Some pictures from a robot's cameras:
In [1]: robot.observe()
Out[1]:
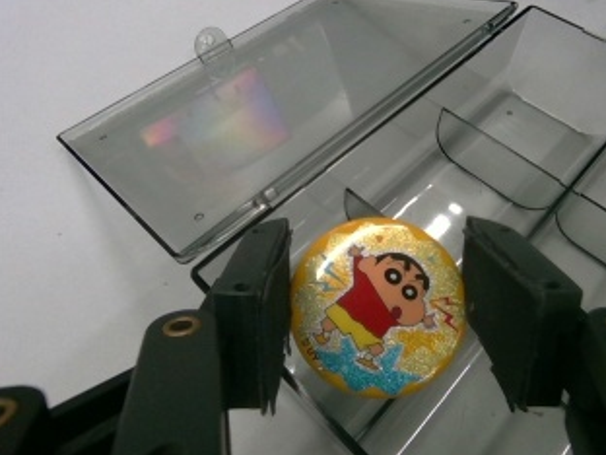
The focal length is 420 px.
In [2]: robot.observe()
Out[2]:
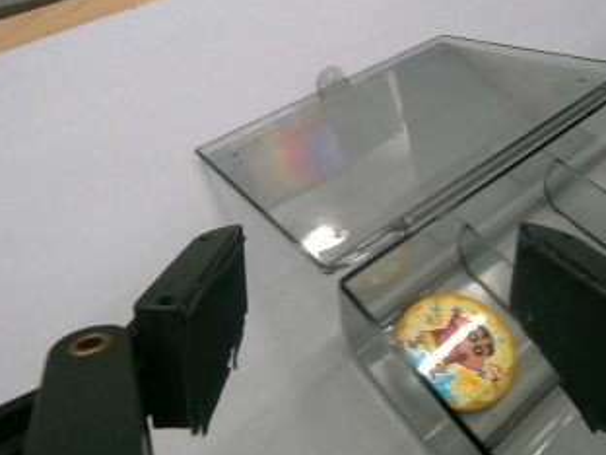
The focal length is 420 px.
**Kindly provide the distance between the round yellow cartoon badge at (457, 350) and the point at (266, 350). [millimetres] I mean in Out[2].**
The segment joining the round yellow cartoon badge at (457, 350) and the point at (266, 350) has a length of 71 millimeters.

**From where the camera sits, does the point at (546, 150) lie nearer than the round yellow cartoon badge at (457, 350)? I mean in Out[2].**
No.

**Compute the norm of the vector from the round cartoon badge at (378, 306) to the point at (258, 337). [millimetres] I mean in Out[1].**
Measured in 3D, the distance from the round cartoon badge at (378, 306) to the point at (258, 337) is 30 millimeters.

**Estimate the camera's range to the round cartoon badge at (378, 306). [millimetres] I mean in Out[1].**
The distance between the camera and the round cartoon badge at (378, 306) comes out to 90 millimeters.

